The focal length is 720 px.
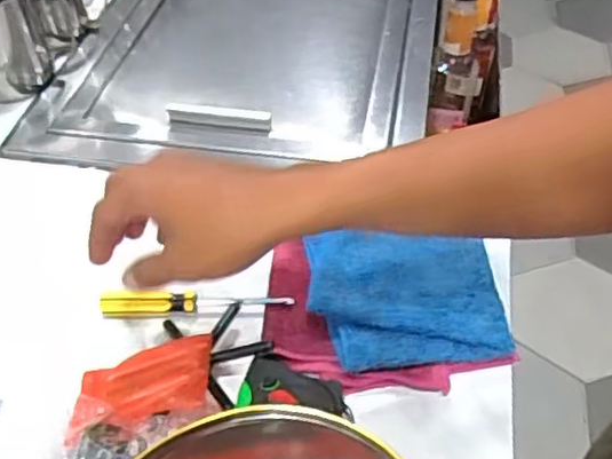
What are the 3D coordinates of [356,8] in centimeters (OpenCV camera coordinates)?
(6.0, -26.4, 85.7)

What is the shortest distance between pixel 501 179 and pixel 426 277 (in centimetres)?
15.3

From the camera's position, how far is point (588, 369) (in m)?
1.578

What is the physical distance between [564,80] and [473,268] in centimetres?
198.2

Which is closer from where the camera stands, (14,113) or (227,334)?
(227,334)

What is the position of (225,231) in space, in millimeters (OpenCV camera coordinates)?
(-44, 1, 397)

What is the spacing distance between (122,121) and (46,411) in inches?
12.12

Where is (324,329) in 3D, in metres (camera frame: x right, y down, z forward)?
(0.014, 0.074, 0.534)

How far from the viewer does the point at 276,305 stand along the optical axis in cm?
54.3

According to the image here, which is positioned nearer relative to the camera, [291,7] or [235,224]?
[235,224]

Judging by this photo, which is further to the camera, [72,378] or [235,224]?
[72,378]

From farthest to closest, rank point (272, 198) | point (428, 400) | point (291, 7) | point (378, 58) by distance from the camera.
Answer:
point (291, 7) → point (378, 58) → point (428, 400) → point (272, 198)

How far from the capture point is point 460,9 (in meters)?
0.912

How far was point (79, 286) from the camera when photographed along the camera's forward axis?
1.886ft

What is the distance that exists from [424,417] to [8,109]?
0.523 metres

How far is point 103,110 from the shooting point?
2.332 feet

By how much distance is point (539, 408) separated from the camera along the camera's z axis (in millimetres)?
1676

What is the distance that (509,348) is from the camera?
511 millimetres

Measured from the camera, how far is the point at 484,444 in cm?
47.3

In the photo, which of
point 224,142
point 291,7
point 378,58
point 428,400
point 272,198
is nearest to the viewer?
point 272,198

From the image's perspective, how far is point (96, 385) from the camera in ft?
1.620

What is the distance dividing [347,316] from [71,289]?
22.6 centimetres

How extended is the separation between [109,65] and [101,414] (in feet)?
1.646
